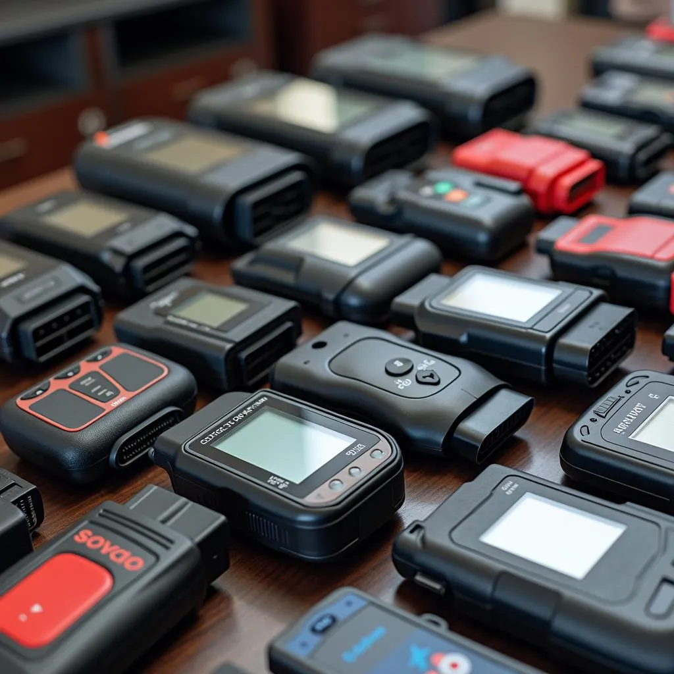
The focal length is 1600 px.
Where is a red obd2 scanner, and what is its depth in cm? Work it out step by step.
Location: (536, 168)
Edges: (459, 145), (601, 188)
Apparent size = √((601 − 459)² + (188 − 145)²) = 148 px
True size ≈ 7.1 cm
Depth = focal length × true size ÷ apparent size = 1600 × 7.1 ÷ 148 = 76.8 cm
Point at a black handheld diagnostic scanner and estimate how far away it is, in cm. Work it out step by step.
Location: (405, 391)
Edges: (282, 357), (518, 426)
Apparent size = √((518 − 282)² + (426 − 357)²) = 246 px
True size ≈ 9.2 cm
Depth = focal length × true size ÷ apparent size = 1600 × 9.2 ÷ 246 = 59.8 cm
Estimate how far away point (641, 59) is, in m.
0.894
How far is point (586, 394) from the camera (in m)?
0.632
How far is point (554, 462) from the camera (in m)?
0.592
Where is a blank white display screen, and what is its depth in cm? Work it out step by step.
Location: (554, 535)
Edges: (489, 527), (615, 542)
Apparent size = √((615 − 489)² + (542 − 527)²) = 127 px
True size ≈ 4.1 cm
Depth = focal length × true size ÷ apparent size = 1600 × 4.1 ÷ 127 = 51.7 cm
